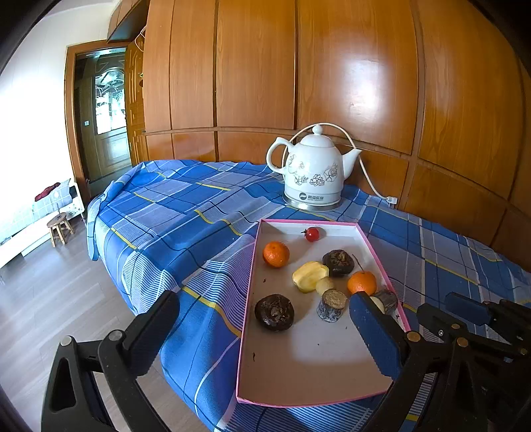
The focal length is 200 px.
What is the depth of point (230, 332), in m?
0.213
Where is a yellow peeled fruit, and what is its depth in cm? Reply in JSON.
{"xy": [307, 276], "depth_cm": 26.2}
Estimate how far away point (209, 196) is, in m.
0.541
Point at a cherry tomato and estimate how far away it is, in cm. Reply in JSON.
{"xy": [312, 233], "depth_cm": 35.3}
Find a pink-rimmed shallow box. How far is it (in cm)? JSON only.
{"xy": [318, 362], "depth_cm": 17.9}
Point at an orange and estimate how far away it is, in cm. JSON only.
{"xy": [275, 254], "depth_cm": 28.7}
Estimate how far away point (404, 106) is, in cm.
38.0
